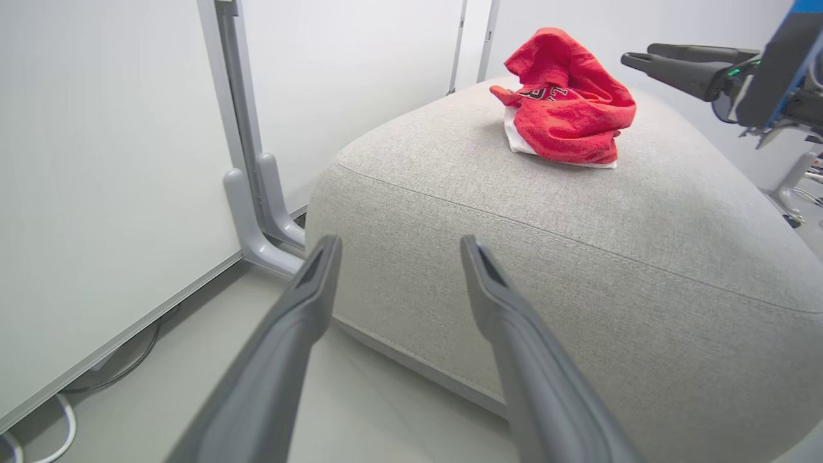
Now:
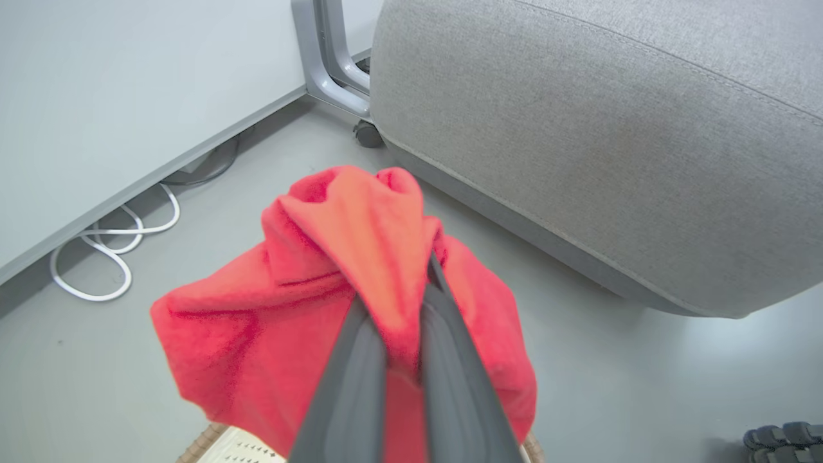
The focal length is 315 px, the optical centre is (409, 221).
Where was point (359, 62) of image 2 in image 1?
[297, 217]
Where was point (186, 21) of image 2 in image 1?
[99, 220]
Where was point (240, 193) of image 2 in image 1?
[156, 392]
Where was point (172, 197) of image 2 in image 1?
[68, 409]
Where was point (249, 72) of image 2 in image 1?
[174, 254]
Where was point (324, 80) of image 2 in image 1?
[261, 245]
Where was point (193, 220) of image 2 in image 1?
[97, 434]
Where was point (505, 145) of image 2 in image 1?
[450, 327]
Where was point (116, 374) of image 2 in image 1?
out of view
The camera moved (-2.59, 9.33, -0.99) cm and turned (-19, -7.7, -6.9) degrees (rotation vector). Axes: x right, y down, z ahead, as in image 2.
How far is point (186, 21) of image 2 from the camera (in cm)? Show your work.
Same point in image 1: (99, 220)
Lens distortion: too large to triangulate
Estimated depth ≈ 40.4 cm
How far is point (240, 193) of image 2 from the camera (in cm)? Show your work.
Same point in image 1: (156, 392)
Lens distortion: too large to triangulate
Estimated depth ≈ 55.6 cm
